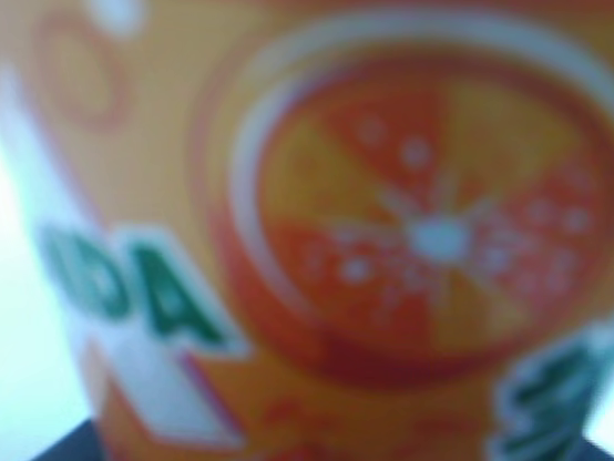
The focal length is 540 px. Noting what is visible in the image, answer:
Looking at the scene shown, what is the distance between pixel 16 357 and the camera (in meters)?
0.198

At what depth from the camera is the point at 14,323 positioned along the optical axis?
21.0 cm

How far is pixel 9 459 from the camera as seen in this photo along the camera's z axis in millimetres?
168

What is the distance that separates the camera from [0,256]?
239 millimetres

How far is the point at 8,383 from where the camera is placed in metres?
0.190
